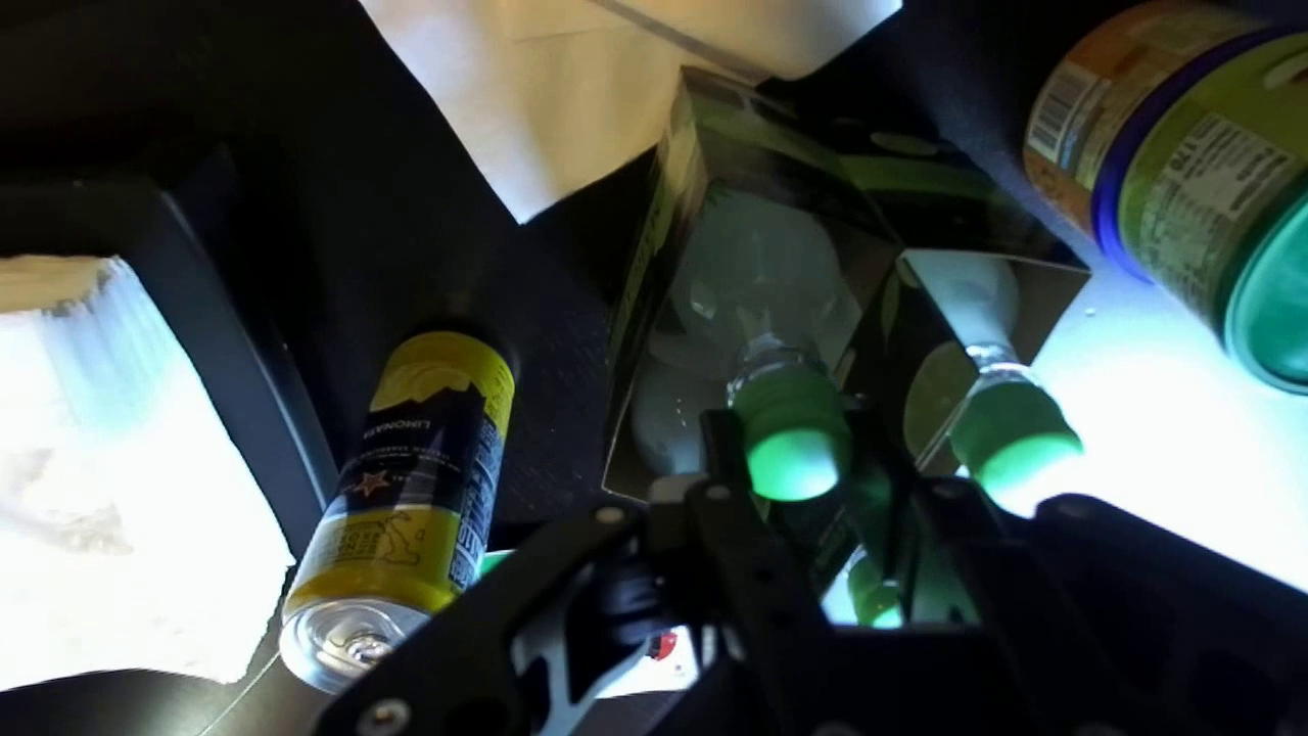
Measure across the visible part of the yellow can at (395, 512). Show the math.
Physical size ≈ 5.4 cm
Edge pixels: (339, 488), (486, 551)
Apparent size = √((486 - 339)² + (551 - 488)²) = 160 px
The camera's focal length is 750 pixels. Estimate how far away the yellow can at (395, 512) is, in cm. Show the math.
Distance from the camera = focal length × physical size / apparent size = 750 × 5.4 / 160 = 25.3 cm
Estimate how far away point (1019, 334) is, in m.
0.21
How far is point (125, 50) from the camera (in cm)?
25.9
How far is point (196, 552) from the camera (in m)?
0.29
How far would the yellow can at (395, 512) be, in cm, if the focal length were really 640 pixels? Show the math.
Distance from the camera = focal length × physical size / apparent size = 640 × 5.4 / 160 = 21.6 cm
